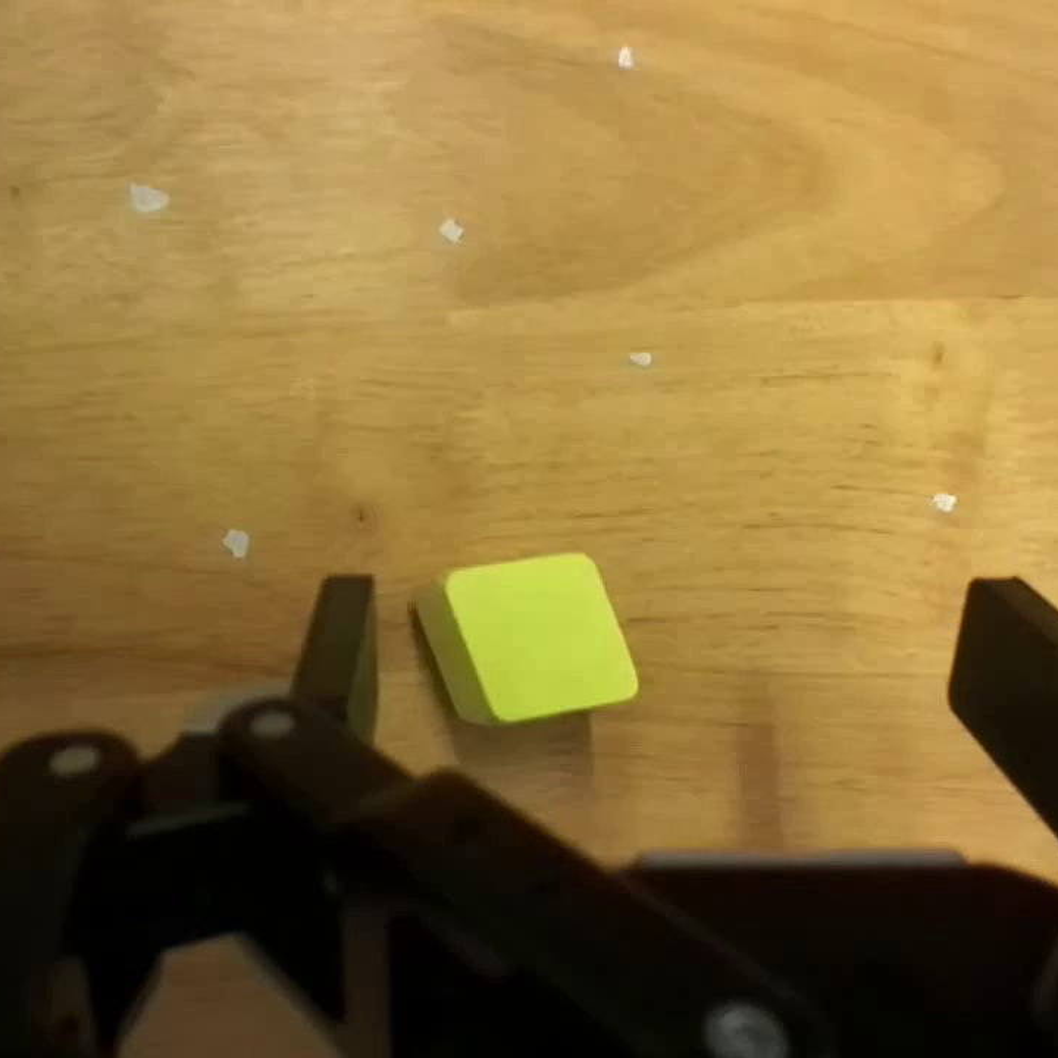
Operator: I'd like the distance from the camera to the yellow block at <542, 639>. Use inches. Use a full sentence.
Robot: From the lens, the yellow block at <542, 639> is about 8.3 in away.
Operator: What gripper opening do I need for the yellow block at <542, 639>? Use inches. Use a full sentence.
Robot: In reality, the yellow block at <542, 639> is 1.5 in wide.
